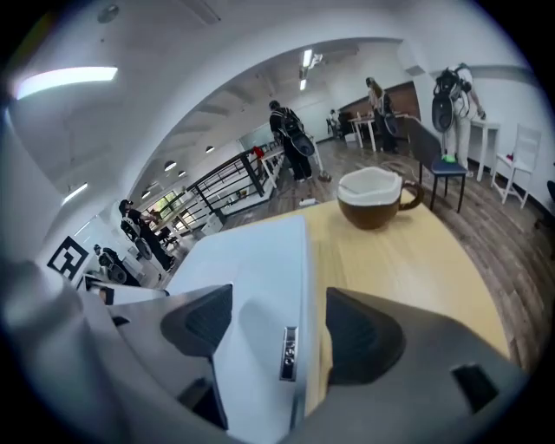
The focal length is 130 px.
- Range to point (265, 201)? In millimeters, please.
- Roughly 2614 millimeters
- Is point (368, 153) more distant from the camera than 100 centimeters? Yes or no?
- Yes
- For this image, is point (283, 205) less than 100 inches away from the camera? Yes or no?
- Yes
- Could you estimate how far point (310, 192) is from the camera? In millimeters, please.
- Roughly 2177 millimeters
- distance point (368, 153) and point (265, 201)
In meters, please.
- Roughly 2.775 meters
